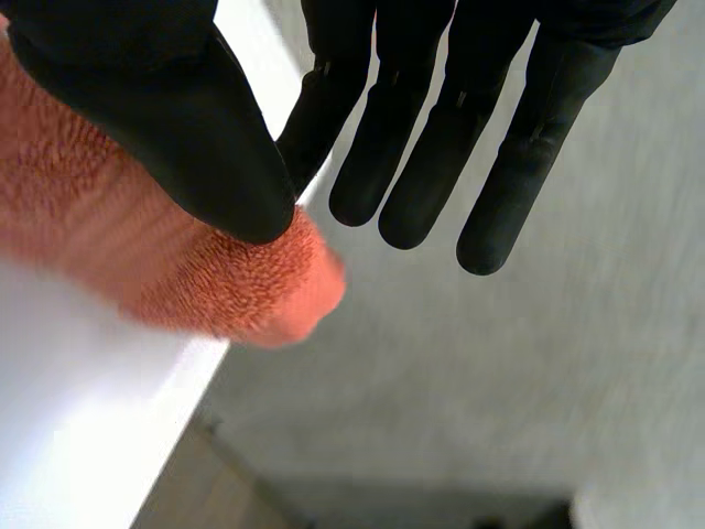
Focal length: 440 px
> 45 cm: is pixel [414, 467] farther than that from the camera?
Yes.
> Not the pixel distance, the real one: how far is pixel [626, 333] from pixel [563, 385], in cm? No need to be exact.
Around 16 cm.
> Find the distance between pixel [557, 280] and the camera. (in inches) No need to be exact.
The camera is 29 in from pixel [557, 280].
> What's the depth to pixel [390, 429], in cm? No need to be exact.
It's about 102 cm away.
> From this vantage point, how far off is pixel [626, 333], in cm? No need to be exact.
Maybe 76 cm.
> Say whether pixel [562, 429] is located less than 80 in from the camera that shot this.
Yes.
